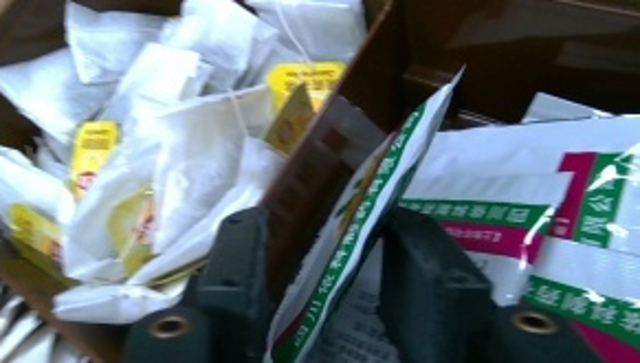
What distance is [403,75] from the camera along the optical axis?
15.6cm

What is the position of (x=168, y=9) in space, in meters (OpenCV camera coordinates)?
(-0.061, -0.068, 0.191)

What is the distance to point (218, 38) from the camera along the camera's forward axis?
0.15 meters

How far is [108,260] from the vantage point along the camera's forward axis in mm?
127

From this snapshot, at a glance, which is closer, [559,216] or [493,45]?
[559,216]

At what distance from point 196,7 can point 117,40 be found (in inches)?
1.44

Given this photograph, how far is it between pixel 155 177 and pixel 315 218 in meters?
0.05

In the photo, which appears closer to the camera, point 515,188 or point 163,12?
point 515,188

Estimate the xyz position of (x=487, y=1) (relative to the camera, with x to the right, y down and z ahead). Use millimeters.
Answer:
(41, -45, 125)

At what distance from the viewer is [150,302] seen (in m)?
0.12

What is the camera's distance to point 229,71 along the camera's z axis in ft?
0.49

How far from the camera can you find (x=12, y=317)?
0.469 feet

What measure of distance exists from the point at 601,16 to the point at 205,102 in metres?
0.10

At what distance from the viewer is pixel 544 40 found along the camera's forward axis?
0.13m

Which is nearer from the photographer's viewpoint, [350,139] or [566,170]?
[566,170]

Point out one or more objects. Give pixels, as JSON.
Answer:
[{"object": "green-and-white foil sachet", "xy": [359, 221]}]

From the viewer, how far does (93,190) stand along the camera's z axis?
127 mm

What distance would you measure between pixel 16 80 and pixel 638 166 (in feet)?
0.62
